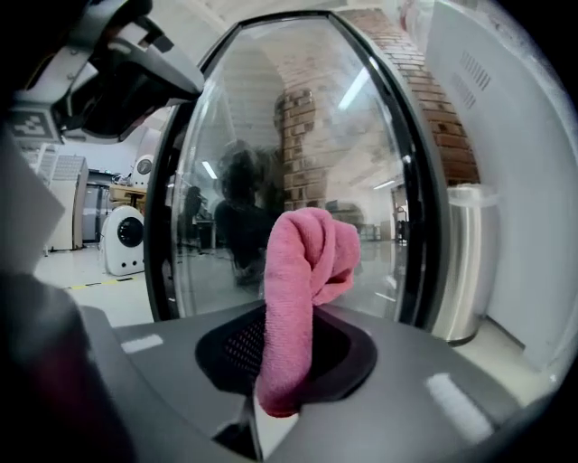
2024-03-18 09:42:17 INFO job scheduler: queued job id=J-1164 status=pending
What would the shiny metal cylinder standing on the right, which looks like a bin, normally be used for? If it is a bin, as it appears to be, it would be used for holding rubbish.
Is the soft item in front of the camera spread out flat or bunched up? Bunched up and twisted
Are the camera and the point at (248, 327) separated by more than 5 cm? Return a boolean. True
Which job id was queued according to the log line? The queued job id is J-1164.
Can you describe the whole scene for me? A pink cloth hangs in front of the camera, before a large glossy panel with a black frame that reflects a dark figure and the room. Around it are a brick wall, a shiny metal cylinder and a big white cabinet-like object on the right. On the left is a bright room with white equipment on a pale floor.
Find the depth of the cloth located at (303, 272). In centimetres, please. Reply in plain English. I'd estimate 8.8 cm.
